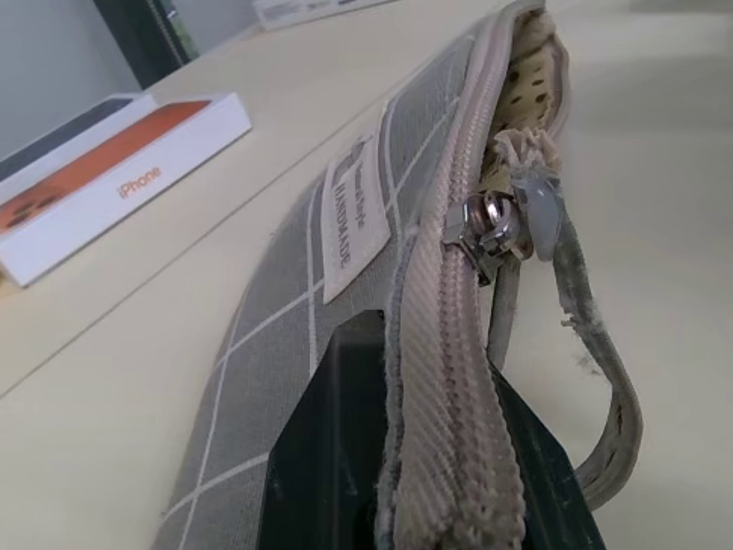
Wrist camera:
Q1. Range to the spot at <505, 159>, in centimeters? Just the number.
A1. 8.9

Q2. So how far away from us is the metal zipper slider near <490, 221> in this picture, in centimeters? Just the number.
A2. 8.0

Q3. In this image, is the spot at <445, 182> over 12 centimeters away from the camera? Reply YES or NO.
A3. NO

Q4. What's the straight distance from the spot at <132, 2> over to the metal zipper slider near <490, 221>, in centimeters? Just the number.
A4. 89.5

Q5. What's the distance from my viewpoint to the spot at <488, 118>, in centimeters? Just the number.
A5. 10.7

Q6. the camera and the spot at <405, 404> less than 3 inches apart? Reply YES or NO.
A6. YES

